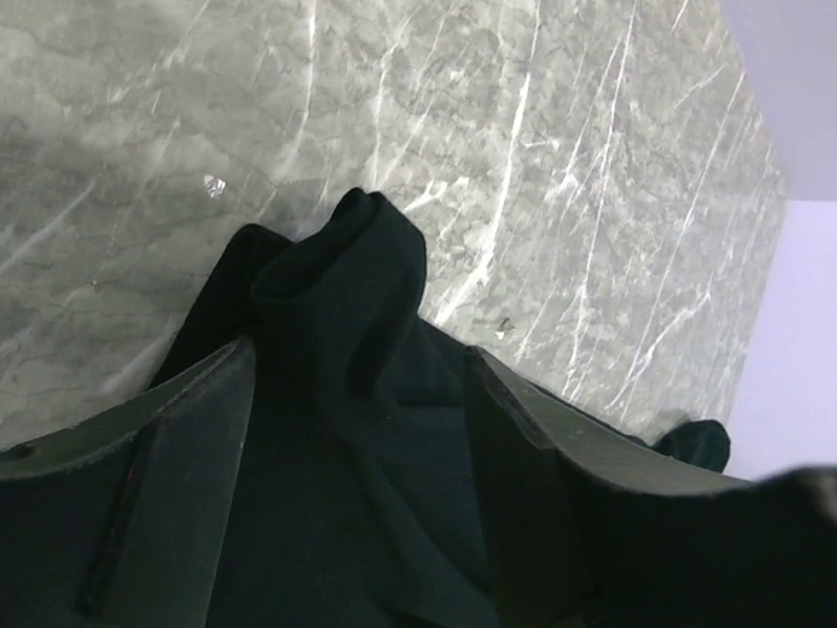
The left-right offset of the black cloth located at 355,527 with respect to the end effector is 0.4 centimetres left.
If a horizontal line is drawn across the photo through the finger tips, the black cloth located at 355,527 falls below it.
